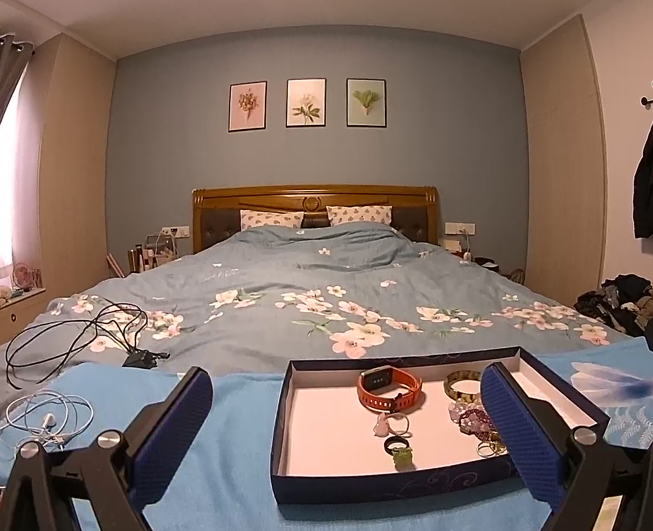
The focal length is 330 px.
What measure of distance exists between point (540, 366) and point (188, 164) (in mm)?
2618

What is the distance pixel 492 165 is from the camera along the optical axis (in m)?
2.326

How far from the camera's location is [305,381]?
366 millimetres

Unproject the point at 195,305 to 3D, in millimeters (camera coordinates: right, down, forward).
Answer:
(-397, 117, 945)

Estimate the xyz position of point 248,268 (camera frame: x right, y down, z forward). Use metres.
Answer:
(-0.300, 0.010, 1.251)

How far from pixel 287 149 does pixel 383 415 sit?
2.315 m

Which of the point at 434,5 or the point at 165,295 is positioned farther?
the point at 434,5

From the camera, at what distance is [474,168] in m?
2.334

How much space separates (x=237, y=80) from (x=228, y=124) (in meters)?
0.384

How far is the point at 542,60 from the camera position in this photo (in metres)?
1.841

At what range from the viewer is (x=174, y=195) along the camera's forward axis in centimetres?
241.5

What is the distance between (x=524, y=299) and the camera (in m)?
0.979

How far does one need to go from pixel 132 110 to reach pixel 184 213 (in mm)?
1104

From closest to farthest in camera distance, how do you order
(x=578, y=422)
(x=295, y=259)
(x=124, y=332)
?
1. (x=578, y=422)
2. (x=124, y=332)
3. (x=295, y=259)

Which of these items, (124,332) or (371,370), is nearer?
(371,370)

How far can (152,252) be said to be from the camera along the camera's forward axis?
90.74 inches

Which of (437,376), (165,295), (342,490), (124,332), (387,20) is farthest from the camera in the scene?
(387,20)

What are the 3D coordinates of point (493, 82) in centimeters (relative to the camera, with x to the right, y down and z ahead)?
(135.7, -153.6, 220.6)

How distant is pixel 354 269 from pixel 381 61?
5.888 feet

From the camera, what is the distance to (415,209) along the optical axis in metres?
2.293

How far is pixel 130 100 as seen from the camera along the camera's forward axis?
7.481 feet

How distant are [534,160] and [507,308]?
1.985 metres

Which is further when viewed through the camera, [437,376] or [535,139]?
[535,139]
